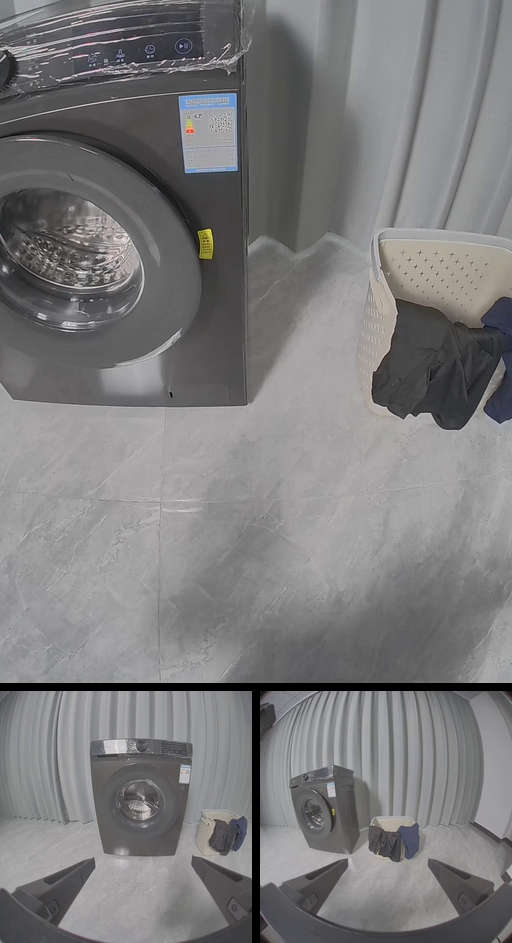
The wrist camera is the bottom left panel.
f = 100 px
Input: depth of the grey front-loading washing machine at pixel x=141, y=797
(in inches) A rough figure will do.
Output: Close to 24 in.
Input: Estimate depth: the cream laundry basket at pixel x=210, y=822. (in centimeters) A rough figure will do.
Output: Close to 63 cm.
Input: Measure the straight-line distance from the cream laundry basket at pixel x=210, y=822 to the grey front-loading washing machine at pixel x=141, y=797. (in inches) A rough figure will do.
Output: Around 22 in.
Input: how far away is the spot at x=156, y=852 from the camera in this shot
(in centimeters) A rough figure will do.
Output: About 77 cm.
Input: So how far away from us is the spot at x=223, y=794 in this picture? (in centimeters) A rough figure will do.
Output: 100 cm or so.
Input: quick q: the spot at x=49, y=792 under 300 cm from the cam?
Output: Yes.
